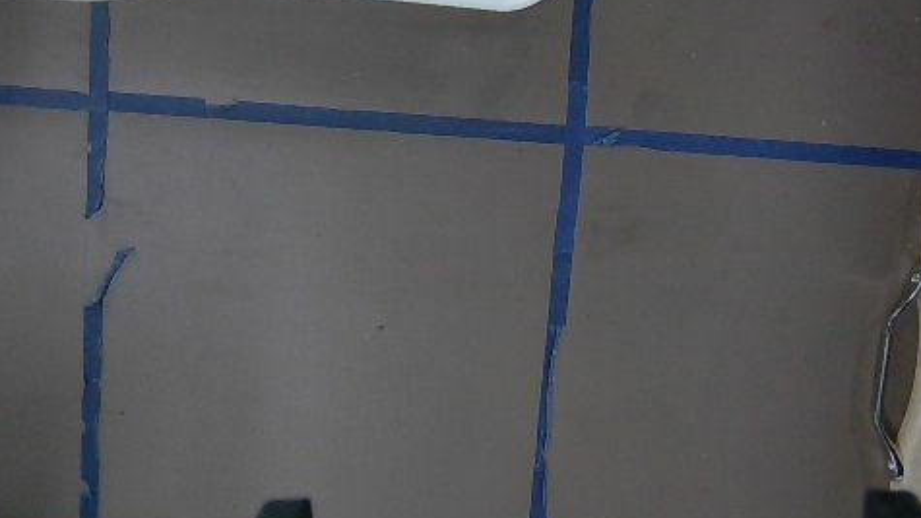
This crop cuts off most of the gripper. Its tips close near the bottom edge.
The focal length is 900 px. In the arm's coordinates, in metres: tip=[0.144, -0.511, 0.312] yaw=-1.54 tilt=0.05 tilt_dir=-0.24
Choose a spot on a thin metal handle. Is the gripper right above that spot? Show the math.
Thin metal handle: at (920, 282)
Going straight down, the gripper lands at: (533, 262)
Offset right in the image ≈ 0.201 m
Offset up in the image ≈ -0.014 m
Image right, in the arm's axes = (cos(yaw), sin(yaw)) = (cos(-1.54), sin(-1.54)) = (0.031, -1.000)
Image up, in the arm's axes = (-sin(yaw), cos(yaw)) = (1.000, 0.031)
Move = offset right · image right + offset up · image up = 0.201 · (0.031, -1.000) + (-0.014) · (1.000, 0.031) = (-0.008, -0.201) m
Goal = tip + move = (0.144, -0.511) + (-0.008, -0.201) = (0.136, -0.712) m
Length of the move = √((-0.008)² + (-0.201)²) = 0.201 m
Lined up (within 0.02 m)? 0.201 ≥ 0.02, so no
